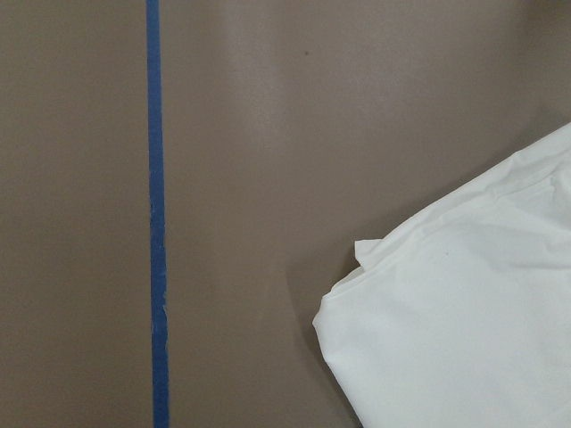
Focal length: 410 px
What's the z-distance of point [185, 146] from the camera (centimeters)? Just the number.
30.1
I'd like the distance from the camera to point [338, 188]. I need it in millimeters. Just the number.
308
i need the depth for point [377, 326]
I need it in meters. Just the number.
0.277
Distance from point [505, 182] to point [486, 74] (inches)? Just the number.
3.8
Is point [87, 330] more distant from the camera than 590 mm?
No.
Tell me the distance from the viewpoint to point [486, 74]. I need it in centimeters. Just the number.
35.0
